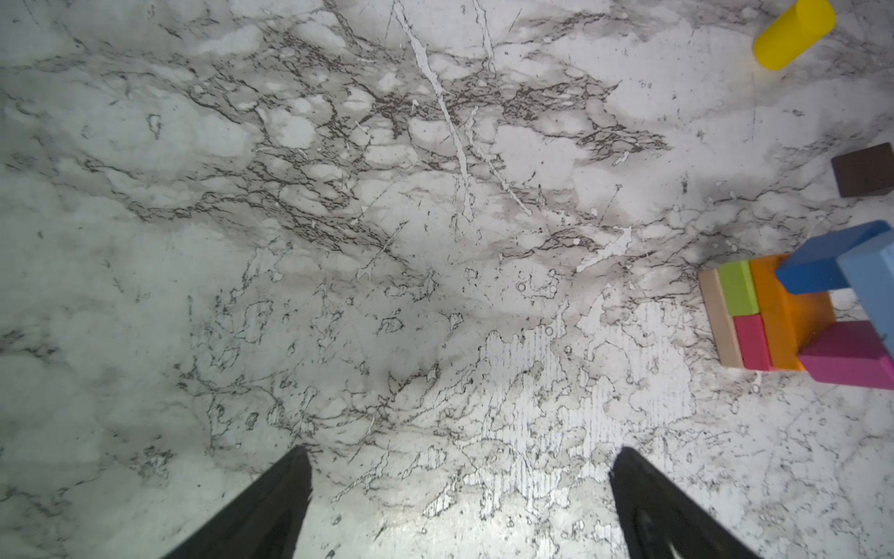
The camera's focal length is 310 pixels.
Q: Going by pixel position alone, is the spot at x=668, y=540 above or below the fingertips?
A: In the photo, the spot at x=668, y=540 is below the fingertips.
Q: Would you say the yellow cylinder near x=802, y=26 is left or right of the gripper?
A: Should be right.
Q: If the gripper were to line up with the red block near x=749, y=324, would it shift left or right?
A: From what I can see, right.
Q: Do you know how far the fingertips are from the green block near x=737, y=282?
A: Looks like 19.4 centimetres.
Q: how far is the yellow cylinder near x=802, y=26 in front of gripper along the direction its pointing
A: Approx. 20.0 centimetres.
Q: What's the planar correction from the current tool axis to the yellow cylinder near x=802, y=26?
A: Shift 23.5 centimetres to the right and 14.2 centimetres up.
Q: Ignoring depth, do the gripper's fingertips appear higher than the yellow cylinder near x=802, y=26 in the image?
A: No.
